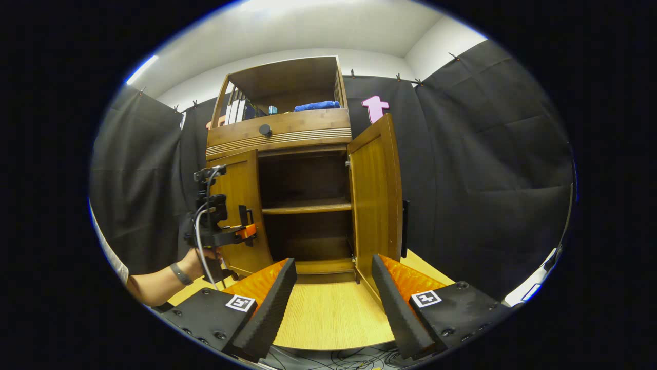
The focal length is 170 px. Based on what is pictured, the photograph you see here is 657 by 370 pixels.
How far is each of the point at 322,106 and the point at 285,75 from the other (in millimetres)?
395

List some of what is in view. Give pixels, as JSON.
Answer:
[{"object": "shoe cabinet", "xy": [302, 205]}, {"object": "pale wooden counter", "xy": [328, 318]}]

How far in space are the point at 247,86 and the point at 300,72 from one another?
320 mm

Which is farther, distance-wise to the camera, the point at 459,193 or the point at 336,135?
the point at 459,193

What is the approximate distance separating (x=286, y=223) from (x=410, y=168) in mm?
812

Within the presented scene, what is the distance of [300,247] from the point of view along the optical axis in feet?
2.498

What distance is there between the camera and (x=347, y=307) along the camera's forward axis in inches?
15.20

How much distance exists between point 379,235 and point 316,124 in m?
0.405

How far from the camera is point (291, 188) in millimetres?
830

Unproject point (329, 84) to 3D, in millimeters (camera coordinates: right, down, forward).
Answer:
(2, -648, 728)

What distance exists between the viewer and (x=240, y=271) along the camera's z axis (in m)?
0.465

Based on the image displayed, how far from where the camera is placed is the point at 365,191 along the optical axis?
0.368 meters

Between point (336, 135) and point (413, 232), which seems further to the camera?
point (413, 232)

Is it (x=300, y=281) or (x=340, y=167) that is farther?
(x=340, y=167)

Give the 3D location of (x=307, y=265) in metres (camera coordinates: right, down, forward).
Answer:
(-0.087, 0.347, 0.589)

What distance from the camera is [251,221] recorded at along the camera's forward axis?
16.06 inches

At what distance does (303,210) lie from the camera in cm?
50.4

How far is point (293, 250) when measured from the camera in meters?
0.732
